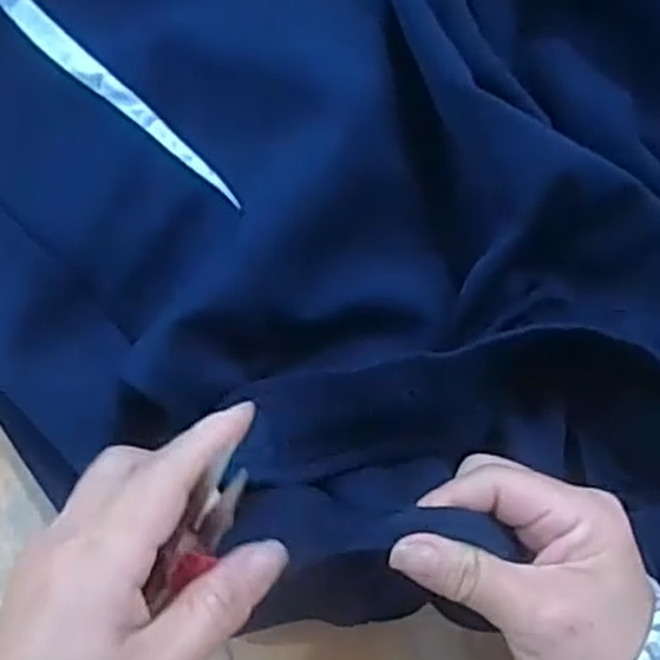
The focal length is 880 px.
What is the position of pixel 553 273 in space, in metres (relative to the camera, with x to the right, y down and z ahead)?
(0.097, -0.023, 0.386)

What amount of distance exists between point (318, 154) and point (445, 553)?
0.170m

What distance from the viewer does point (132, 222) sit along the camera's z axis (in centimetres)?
38.7

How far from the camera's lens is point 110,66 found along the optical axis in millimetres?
391

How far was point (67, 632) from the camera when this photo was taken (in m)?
0.235

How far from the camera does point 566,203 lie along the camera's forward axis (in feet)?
1.211

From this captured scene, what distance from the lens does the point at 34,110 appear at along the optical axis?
0.383 m

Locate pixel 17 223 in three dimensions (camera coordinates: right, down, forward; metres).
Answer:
(-0.129, -0.042, 0.373)

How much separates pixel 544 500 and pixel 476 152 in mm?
151

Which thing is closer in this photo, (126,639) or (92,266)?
(126,639)

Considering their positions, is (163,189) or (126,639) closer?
(126,639)

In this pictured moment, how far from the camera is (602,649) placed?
0.278 metres

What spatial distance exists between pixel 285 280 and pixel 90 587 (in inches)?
6.37

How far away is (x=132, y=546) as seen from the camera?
250mm

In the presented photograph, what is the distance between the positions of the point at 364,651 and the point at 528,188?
20.9 cm

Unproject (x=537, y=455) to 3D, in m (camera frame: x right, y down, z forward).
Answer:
(0.091, 0.056, 0.379)

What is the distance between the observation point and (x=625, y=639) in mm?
280

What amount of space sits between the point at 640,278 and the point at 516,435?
0.285 feet

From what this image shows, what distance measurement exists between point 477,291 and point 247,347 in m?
0.101

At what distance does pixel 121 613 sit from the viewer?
0.241 metres
